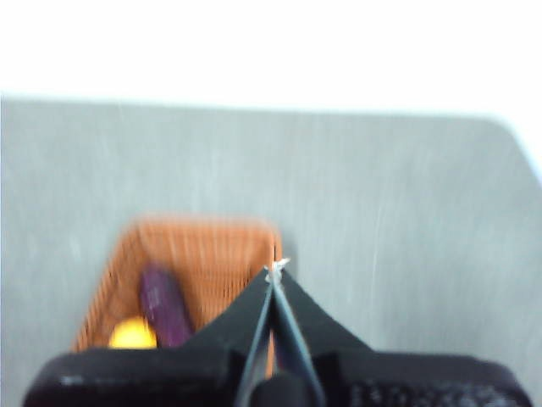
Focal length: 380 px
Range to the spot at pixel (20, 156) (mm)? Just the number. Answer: 632
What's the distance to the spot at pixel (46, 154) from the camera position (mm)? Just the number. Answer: 636
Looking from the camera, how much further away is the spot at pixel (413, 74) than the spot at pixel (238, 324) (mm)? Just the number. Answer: 580
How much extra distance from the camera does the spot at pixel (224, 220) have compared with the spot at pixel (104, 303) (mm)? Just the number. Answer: 154
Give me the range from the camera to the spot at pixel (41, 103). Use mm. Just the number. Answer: 724
